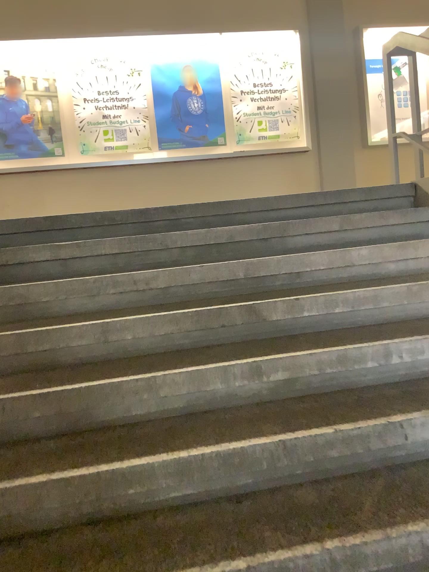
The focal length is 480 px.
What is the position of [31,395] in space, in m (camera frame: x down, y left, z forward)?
(0.38, 0.60, 1.57)

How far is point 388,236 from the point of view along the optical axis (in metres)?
2.56

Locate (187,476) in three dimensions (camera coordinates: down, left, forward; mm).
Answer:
(571, 75, 1384)

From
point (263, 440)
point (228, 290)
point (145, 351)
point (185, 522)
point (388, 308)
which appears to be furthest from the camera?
point (228, 290)

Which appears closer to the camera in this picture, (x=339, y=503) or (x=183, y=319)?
(x=339, y=503)

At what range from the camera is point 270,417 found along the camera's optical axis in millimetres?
1554

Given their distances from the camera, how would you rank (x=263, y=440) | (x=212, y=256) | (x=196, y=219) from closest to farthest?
(x=263, y=440)
(x=212, y=256)
(x=196, y=219)

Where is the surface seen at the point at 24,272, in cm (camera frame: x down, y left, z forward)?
(-3, 93, 233)

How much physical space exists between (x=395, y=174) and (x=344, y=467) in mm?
2154

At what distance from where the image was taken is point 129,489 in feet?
4.48

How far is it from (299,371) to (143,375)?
0.56 meters

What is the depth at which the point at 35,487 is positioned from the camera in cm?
131

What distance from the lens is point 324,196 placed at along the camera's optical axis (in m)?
2.83

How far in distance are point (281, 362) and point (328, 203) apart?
4.52 ft

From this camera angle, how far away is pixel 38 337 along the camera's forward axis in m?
1.85

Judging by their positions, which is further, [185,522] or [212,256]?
[212,256]

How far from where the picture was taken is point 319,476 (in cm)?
146

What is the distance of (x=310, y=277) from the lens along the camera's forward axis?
2.26 m

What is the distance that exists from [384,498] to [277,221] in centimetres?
163

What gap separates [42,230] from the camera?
2611 millimetres

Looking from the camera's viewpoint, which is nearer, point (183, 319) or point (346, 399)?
point (346, 399)

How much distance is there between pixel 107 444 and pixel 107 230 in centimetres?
144

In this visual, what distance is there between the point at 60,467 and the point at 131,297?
3.02 ft
